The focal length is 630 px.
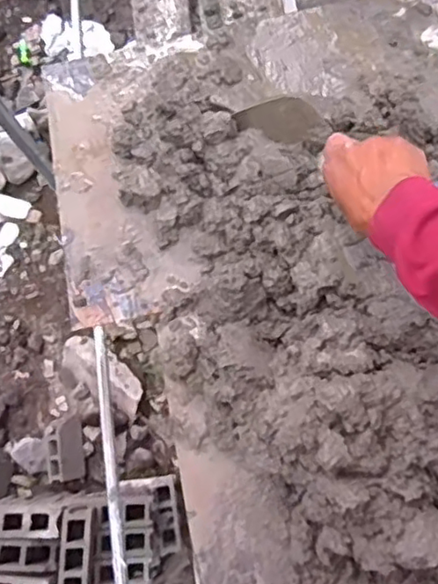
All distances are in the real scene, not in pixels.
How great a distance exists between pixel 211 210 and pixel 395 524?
38.5 cm

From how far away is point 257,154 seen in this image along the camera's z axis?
28.50 inches

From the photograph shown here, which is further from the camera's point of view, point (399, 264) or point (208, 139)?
point (208, 139)

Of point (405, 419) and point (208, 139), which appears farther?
point (208, 139)

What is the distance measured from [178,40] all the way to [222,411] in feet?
1.607

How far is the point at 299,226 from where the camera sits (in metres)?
0.704

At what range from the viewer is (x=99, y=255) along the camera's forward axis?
0.791 metres

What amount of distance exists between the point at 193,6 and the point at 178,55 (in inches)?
3.86

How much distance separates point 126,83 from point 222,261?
28.0 cm

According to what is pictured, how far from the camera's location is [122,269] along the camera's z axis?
0.785 m

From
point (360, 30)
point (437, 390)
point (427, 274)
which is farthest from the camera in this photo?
point (360, 30)

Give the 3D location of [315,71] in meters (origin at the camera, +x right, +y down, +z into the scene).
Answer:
(0.127, -0.290, 0.799)

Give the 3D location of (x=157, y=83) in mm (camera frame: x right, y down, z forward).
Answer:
(-81, -276, 810)

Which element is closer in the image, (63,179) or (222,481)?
(222,481)

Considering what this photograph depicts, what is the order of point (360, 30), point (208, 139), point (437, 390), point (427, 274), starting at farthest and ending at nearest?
point (360, 30) > point (208, 139) > point (437, 390) > point (427, 274)

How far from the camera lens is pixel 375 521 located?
0.629 meters

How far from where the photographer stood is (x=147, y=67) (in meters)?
0.821

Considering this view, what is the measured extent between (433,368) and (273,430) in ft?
0.576

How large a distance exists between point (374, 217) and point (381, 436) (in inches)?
9.33

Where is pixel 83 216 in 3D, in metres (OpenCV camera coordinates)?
(-0.171, -0.096, 0.800)

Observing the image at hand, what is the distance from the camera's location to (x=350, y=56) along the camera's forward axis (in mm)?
798

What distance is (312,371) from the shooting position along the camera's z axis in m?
0.660

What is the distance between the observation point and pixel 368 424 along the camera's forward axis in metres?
0.628
